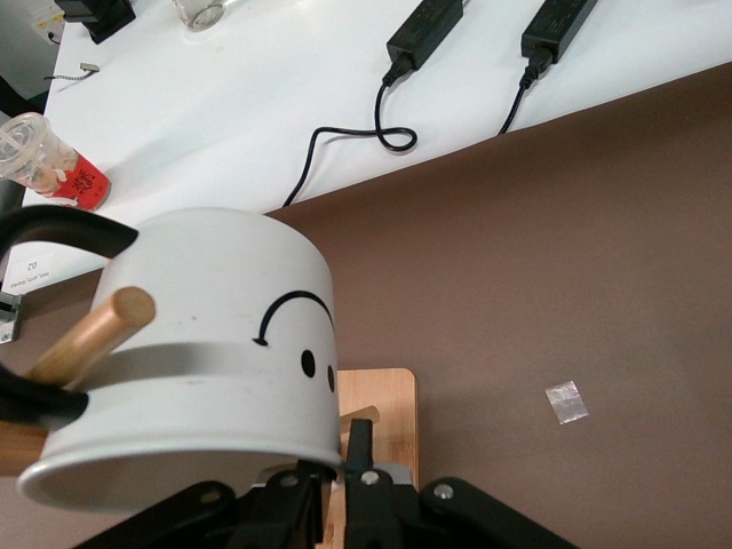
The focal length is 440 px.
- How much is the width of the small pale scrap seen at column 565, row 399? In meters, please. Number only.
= 0.023
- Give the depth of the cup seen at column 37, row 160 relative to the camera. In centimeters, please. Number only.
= 53.8
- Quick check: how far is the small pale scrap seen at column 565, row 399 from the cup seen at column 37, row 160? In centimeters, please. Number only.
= 64.4
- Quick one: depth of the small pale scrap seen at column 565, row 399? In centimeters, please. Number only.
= 36.4
